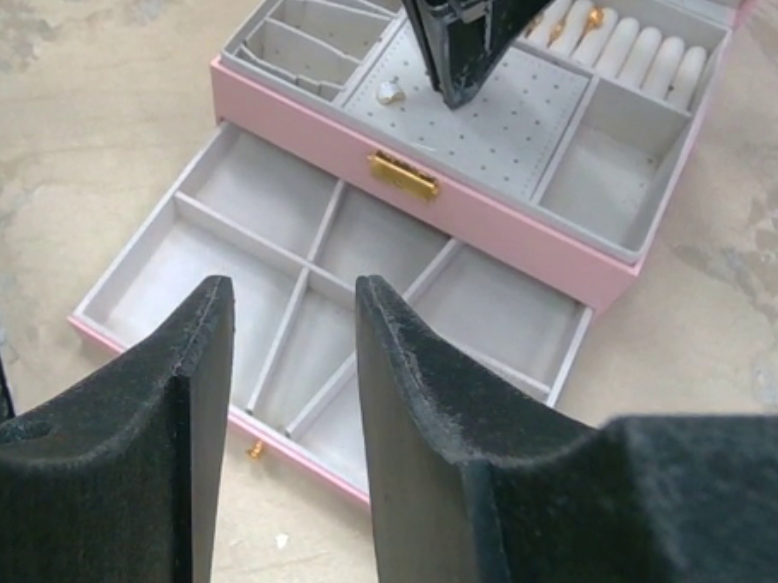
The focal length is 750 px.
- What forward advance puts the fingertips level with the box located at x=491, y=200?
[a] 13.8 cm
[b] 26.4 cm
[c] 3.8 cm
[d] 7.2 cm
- a
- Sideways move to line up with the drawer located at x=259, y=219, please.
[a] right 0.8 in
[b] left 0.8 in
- b
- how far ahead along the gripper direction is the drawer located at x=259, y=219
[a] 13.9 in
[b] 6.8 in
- b
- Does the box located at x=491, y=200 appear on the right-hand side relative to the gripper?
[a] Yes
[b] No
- a
